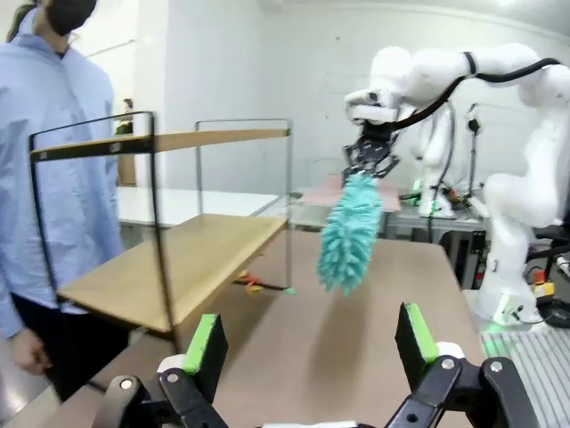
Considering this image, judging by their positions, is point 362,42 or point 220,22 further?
point 362,42

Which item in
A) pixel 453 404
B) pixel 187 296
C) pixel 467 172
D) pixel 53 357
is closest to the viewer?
pixel 453 404

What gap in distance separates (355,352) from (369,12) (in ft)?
11.389

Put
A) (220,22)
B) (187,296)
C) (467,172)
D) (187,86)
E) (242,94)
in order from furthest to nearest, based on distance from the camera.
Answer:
(242,94) > (467,172) > (220,22) > (187,86) > (187,296)

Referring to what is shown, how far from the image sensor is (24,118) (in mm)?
431

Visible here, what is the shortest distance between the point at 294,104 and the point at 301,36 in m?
0.782

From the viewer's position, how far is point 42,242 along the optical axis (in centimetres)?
31.1

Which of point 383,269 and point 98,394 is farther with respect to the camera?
point 383,269

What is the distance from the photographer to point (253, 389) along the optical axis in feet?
1.348

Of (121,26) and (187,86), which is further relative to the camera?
(121,26)

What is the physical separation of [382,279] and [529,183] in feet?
1.424

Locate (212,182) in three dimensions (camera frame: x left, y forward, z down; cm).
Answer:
(63.9, 250.5, -38.4)

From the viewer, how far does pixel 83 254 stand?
23.38 inches

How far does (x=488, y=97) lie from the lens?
2779 mm

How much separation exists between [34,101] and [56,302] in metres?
0.419

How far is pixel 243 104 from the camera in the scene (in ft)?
9.490

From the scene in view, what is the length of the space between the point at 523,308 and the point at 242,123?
9.090ft

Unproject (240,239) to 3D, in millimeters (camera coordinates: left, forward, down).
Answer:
(87, 531, 15)

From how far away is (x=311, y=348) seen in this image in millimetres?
502

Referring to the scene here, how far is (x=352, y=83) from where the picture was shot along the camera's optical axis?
10.125 ft

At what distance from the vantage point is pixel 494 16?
2424 millimetres

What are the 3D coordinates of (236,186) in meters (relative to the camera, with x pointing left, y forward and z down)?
(0.519, 2.953, -0.406)

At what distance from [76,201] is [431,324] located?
76.1cm
